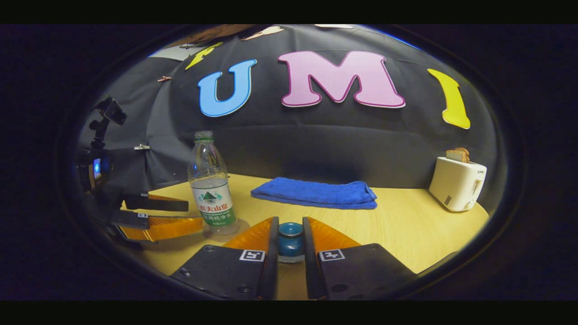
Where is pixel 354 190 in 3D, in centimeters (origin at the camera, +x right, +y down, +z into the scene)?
(18.7, 5.5, 36.0)

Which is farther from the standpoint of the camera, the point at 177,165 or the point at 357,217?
the point at 177,165

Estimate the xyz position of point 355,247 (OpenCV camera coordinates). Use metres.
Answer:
(0.044, 0.055, 0.068)

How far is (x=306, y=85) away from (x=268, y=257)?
17.41 inches

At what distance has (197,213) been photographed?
0.899 ft

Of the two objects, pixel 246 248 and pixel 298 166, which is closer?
pixel 246 248

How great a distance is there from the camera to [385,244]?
5.74 inches

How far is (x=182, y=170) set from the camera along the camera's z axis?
0.565 meters

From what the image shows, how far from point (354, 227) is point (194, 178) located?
0.938 ft

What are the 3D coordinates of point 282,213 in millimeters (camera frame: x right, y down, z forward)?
(-14, 102, 297)

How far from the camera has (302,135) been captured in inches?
15.99

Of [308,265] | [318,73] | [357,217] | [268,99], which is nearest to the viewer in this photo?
[308,265]

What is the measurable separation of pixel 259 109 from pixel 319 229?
441mm

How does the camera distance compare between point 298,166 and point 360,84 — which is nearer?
point 360,84

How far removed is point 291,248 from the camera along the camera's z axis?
104 mm

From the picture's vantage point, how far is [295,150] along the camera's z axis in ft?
1.447

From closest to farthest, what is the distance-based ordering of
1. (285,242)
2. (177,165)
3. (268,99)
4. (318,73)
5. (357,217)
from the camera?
(285,242), (357,217), (318,73), (268,99), (177,165)

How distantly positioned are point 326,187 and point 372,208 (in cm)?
16.7

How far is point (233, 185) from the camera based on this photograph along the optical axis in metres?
0.476

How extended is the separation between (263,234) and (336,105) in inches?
15.33

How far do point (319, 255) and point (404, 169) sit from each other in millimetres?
453

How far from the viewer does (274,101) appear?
1.238 feet

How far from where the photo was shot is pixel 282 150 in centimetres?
45.5
